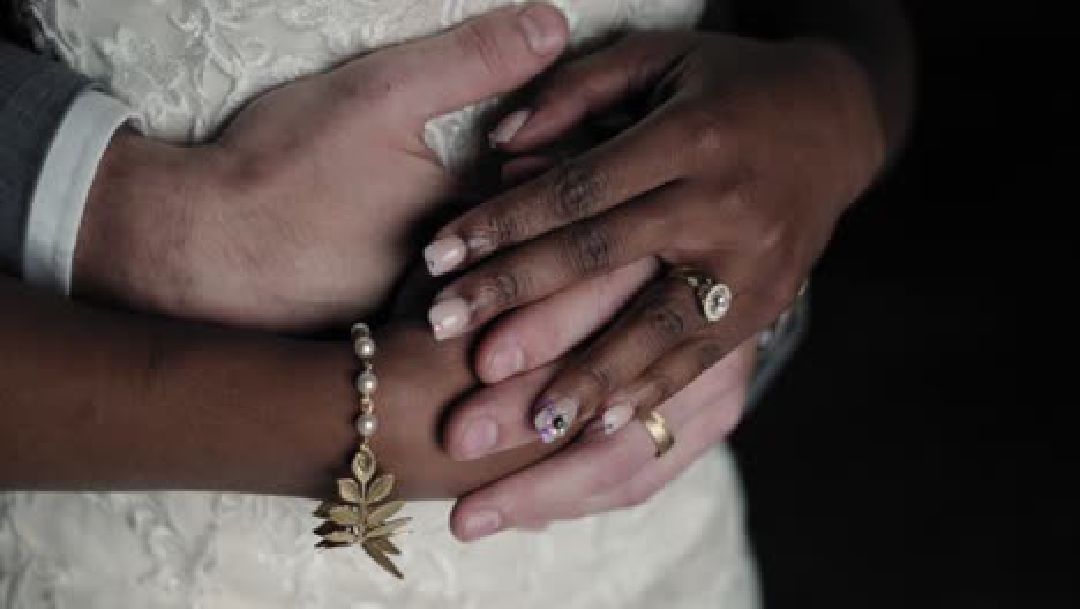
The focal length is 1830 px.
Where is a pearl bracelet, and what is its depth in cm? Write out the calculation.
Location: (365, 480)
Opposite edges: (363, 324), (372, 559)
Size in pixels = sqrt((372 - 363)^2 + (559 - 324)^2) = 235 px
Physical size: about 8.5 cm
Distance from the camera = focal length * physical size / size in pixels = 1830 * 8.5 / 235 = 66.2 cm
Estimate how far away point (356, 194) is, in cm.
67.3
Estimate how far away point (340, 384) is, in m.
0.654
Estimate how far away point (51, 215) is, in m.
0.663
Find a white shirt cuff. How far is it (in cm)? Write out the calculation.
Location: (68, 188)
Opposite edges: (35, 284), (98, 93)
Size in pixels = sqrt((98 - 35)^2 + (284 - 93)^2) = 201 px
Physical size: about 7.3 cm
Distance from the camera = focal length * physical size / size in pixels = 1830 * 7.3 / 201 = 66.5 cm
